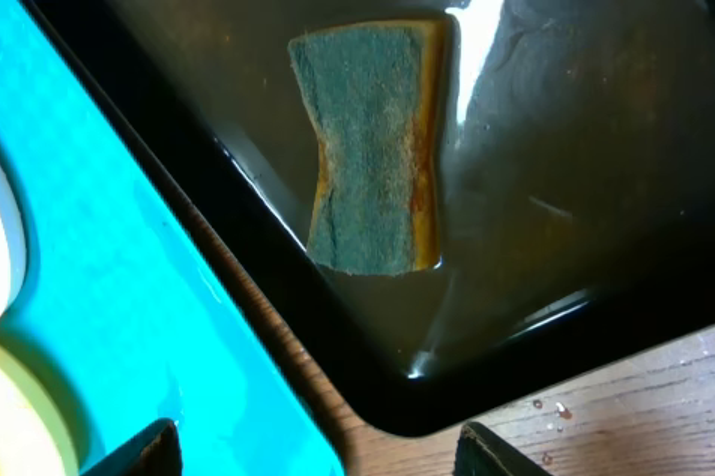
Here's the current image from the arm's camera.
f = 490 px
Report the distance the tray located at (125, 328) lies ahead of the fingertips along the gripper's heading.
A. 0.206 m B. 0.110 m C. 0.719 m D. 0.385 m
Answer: A
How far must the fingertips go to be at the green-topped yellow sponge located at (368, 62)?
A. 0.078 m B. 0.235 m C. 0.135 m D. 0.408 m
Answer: C
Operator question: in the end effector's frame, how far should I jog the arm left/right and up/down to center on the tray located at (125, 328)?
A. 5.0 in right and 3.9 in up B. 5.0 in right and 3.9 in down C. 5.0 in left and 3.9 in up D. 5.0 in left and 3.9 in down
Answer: D
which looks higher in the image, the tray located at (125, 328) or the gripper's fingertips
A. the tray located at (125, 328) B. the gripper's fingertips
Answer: A
